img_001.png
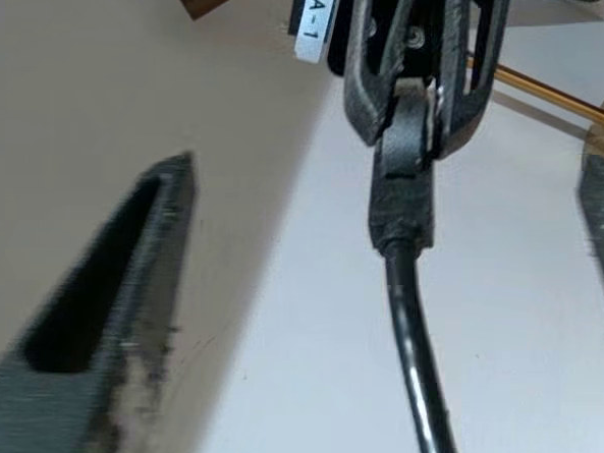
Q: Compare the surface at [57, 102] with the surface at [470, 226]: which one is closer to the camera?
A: surface at [57, 102]
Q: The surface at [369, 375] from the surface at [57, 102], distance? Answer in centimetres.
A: 30.1
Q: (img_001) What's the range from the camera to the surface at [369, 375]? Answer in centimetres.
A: 47.8
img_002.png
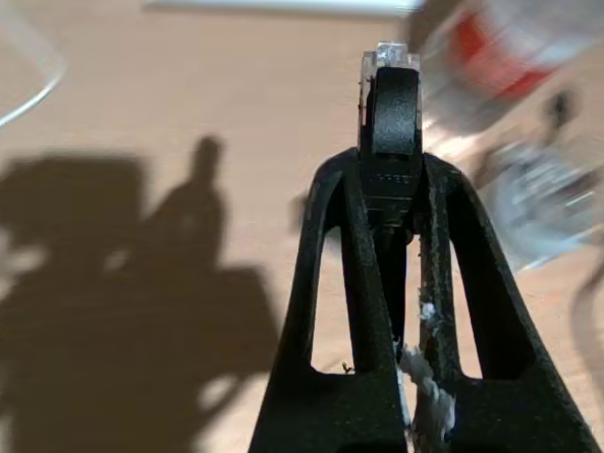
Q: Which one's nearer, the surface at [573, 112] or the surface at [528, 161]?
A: surface at [528, 161]
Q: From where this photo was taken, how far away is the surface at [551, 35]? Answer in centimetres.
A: 32.0
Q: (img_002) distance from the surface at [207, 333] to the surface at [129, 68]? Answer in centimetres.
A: 15.7
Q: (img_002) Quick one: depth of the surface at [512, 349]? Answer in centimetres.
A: 8.9
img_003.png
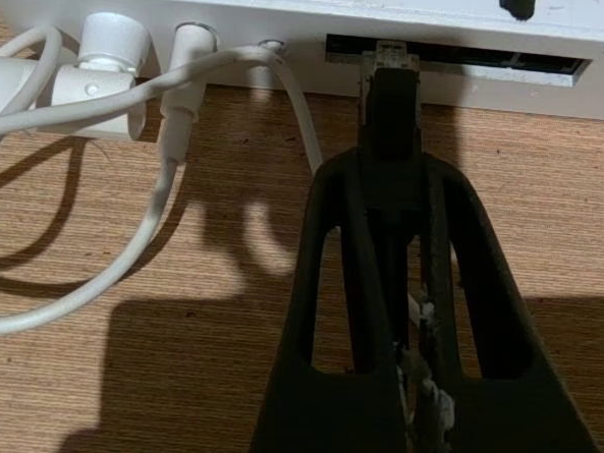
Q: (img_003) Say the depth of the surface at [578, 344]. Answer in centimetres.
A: 13.9
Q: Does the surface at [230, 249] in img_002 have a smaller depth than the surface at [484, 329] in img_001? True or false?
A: True
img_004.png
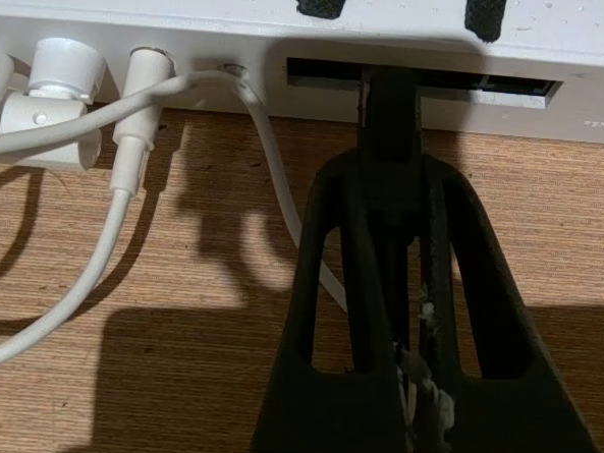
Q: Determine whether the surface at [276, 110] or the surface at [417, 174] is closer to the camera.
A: surface at [417, 174]
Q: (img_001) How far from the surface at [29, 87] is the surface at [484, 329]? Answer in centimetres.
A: 39.1
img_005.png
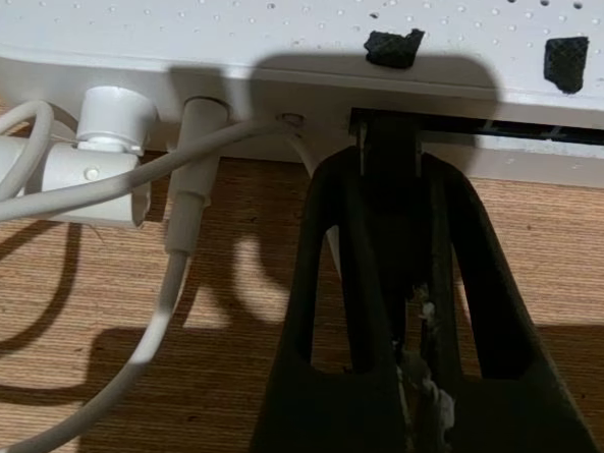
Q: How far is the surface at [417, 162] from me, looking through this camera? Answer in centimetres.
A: 11.2
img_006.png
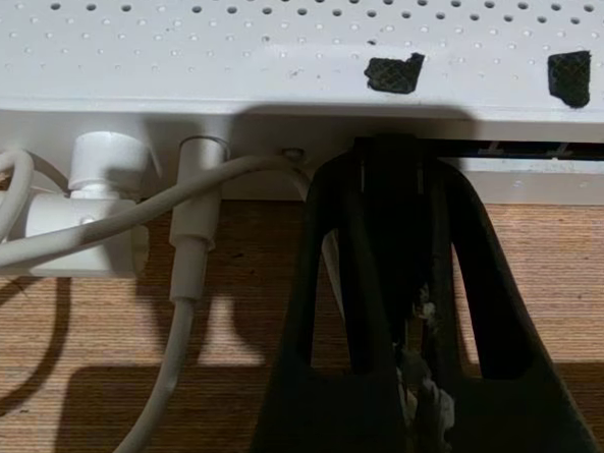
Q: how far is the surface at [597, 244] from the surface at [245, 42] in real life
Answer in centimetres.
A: 8.4
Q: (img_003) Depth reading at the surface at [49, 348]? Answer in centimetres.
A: 13.9
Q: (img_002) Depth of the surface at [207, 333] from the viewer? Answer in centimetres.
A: 34.4
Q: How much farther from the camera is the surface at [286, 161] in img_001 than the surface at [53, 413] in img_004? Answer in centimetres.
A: 39.9
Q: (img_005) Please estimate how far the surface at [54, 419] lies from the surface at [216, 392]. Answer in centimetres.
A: 3.0
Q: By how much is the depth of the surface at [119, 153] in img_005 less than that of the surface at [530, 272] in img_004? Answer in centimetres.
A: 2.3
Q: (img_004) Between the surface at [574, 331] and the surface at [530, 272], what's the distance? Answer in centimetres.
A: 1.5
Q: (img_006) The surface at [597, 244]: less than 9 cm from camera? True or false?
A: False
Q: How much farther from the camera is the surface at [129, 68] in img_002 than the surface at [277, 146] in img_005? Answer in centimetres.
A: 24.6
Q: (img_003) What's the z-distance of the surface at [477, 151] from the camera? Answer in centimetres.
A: 15.2
